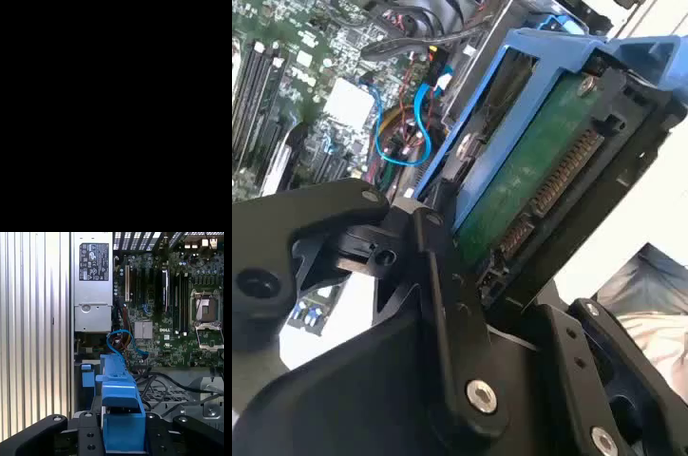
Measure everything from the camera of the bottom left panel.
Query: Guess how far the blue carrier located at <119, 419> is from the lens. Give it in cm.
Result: ~10.0 centimetres.
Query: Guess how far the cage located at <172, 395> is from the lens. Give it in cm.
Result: ~43.6 centimetres.
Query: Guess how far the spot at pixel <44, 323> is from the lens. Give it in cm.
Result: ~47.1 centimetres.
